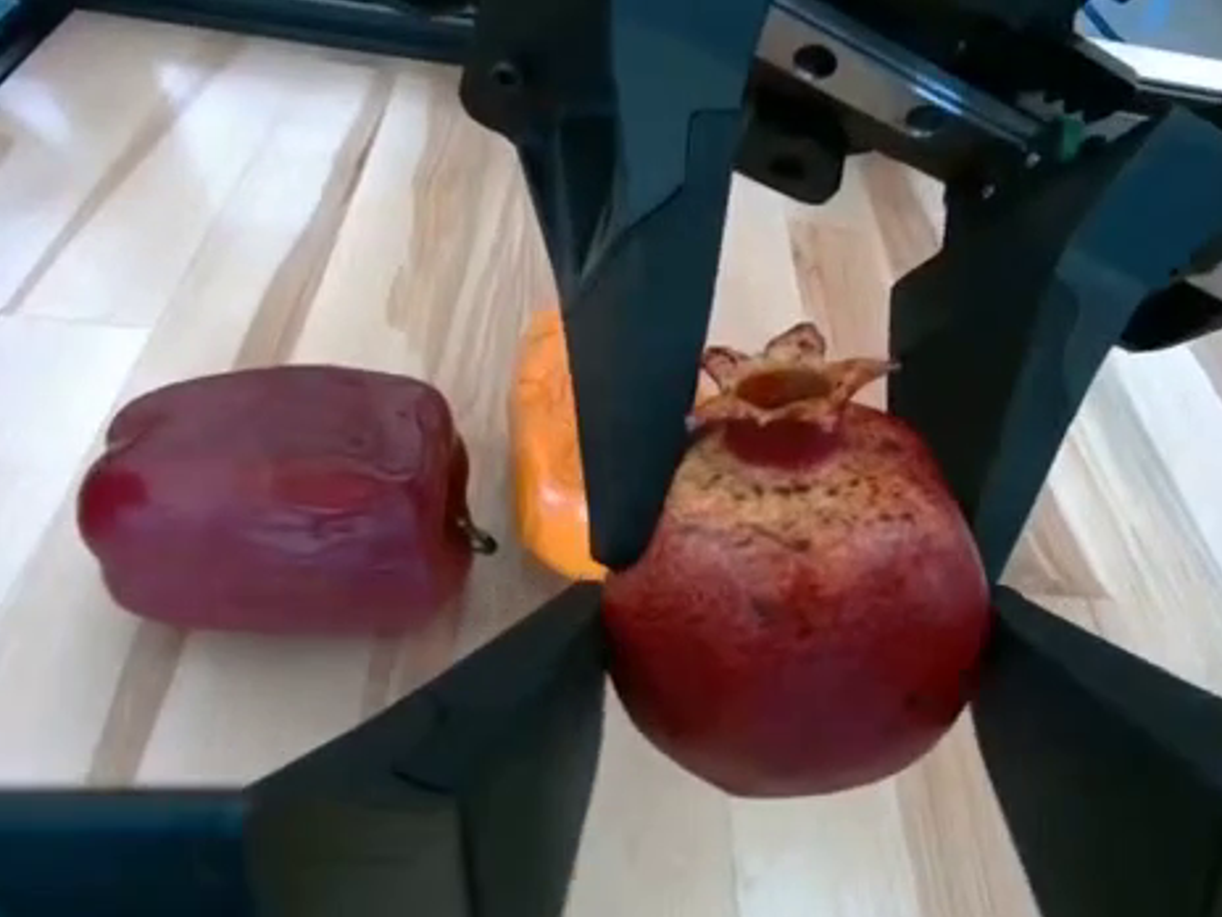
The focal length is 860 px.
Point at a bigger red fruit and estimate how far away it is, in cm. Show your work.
Pixel: (275, 523)
Opposite edges: (285, 367), (285, 631)
Size in pixels = 631 - 367 = 264 px
True size ≈ 5.9 cm
Depth = focal length * true size / size in pixels = 860 * 5.9 / 264 = 19.2 cm
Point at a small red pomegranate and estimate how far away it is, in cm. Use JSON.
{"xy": [796, 610], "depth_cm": 8.6}
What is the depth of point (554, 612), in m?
0.096
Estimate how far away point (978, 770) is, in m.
0.221
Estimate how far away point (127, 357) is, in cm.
25.9
